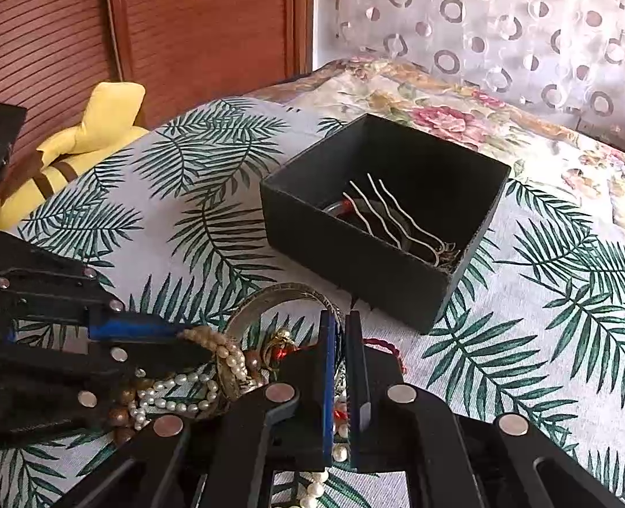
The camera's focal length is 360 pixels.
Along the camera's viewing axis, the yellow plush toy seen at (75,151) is 52.5cm out.
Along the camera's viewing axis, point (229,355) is 15.3cm out.
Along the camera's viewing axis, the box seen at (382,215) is 26.4cm out.
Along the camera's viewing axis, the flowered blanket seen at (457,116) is 105.2cm out.
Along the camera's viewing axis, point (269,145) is 35.8cm out.
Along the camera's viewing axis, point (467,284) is 22.6cm out.
